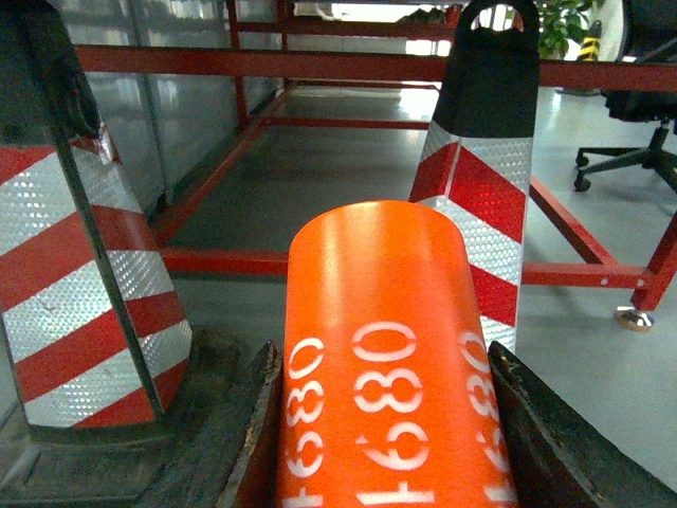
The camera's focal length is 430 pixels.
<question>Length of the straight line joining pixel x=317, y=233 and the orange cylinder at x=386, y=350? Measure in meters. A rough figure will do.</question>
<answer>0.03 m</answer>
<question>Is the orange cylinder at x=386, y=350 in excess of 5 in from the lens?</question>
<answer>no</answer>
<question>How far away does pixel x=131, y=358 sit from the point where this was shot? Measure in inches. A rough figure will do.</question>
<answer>23 in</answer>
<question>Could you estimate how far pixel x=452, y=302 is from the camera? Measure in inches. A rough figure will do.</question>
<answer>3 in</answer>
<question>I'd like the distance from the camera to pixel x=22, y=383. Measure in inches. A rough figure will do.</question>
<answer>23 in</answer>
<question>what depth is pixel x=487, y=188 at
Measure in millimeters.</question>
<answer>525 mm</answer>
